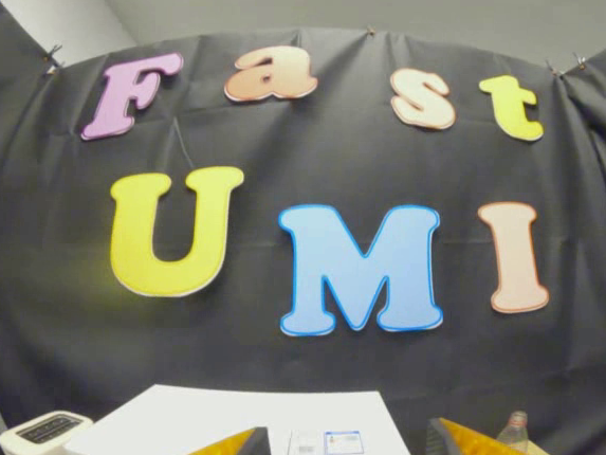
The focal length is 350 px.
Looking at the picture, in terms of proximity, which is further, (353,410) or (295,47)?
(295,47)

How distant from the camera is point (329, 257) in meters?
0.722

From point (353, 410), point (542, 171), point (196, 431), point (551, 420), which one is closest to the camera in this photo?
point (196, 431)

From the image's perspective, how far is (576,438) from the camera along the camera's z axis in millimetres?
488

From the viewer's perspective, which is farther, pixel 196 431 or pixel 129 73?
pixel 129 73

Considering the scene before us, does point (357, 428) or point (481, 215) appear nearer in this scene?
point (357, 428)

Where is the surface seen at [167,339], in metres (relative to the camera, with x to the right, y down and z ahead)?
(-0.304, 0.263, 0.662)

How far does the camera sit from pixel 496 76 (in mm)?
892

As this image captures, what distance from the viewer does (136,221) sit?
73.6 centimetres

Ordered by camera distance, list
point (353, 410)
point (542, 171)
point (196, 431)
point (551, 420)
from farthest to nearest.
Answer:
point (542, 171) > point (551, 420) > point (353, 410) > point (196, 431)

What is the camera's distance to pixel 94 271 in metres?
0.696

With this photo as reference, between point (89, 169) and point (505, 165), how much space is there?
112.4 centimetres

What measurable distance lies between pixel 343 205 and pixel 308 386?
462 millimetres

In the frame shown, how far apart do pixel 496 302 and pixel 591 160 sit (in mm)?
642

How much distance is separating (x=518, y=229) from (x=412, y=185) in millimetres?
302

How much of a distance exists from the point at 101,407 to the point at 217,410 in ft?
1.417

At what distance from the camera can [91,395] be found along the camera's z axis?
60.9 cm

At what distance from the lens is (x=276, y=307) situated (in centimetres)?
69.3

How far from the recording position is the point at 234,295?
0.698 meters

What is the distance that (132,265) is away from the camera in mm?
703

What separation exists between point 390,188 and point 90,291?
2.509ft

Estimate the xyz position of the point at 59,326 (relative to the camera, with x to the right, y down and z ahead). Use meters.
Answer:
(-0.617, 0.241, 0.647)

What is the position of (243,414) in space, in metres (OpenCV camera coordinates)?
(-0.096, 0.306, 0.423)
